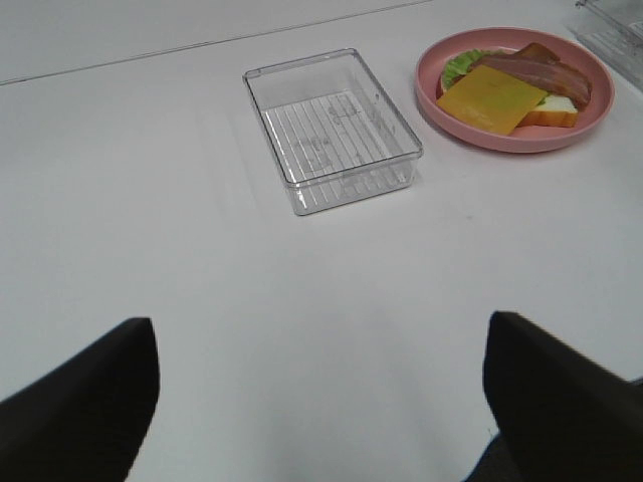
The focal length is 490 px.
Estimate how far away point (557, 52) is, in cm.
59.0
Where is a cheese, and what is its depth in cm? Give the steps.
Location: (489, 99)
Endpoints: (454, 84), (525, 116)
Span in the image = √((525 − 454)² + (116 − 84)²) = 78 px
True span ≈ 8.2 cm
Depth = focal length × true span / span in the image = 490 × 8.2 / 78 = 51.5 cm
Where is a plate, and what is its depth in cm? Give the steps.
Location: (534, 138)
Endpoints: (416, 89), (613, 89)
Span in the image = 613 − 416 = 197 px
True span ≈ 20.4 cm
Depth = focal length × true span / span in the image = 490 × 20.4 / 197 = 50.7 cm
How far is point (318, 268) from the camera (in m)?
0.432
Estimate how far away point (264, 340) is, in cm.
38.9
